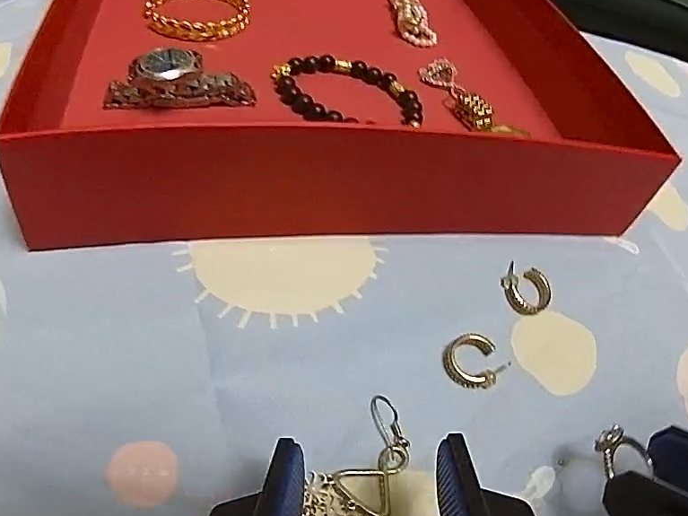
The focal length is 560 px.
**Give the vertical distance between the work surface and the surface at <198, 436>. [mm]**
Approx. 0mm

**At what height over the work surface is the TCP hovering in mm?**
Approx. 18mm

